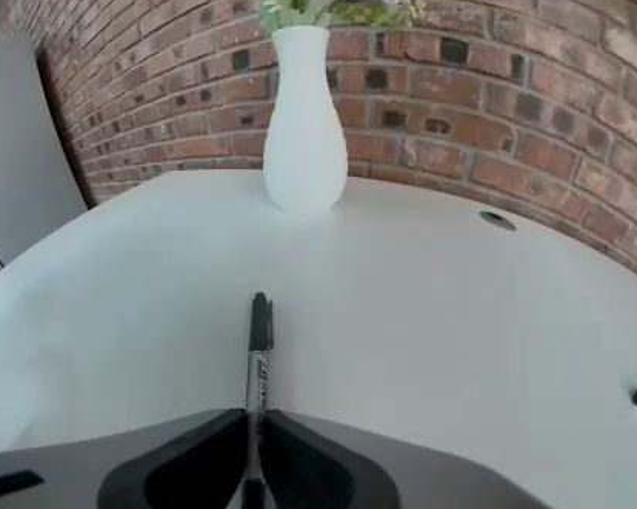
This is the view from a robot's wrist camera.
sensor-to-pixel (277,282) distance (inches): 7.7
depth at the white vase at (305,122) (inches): 9.7
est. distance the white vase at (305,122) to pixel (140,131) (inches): 26.3
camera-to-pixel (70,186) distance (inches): 28.2
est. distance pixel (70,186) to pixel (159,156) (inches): 26.5
